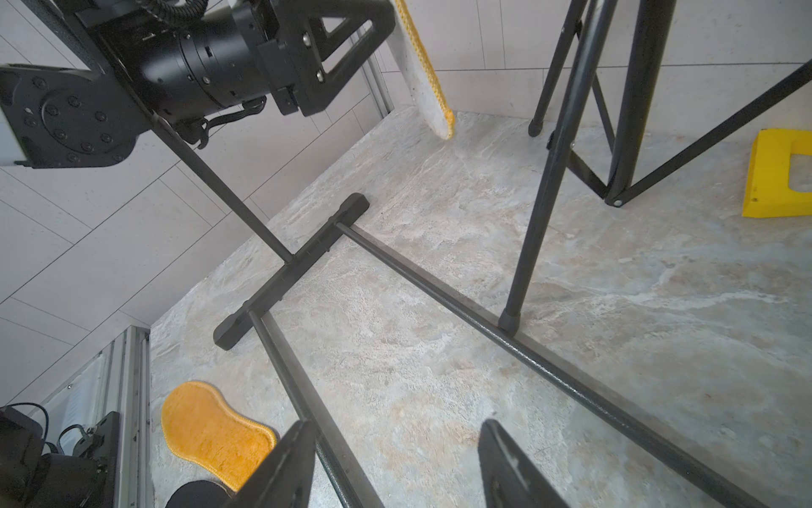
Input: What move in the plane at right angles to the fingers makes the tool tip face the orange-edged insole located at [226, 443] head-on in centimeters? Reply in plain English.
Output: Getting the TCP in line with the orange-edged insole located at [226, 443] takes 20.1 centimeters to the left and 23.6 centimeters down.
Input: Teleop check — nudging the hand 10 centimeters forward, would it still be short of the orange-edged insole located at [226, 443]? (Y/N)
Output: Y
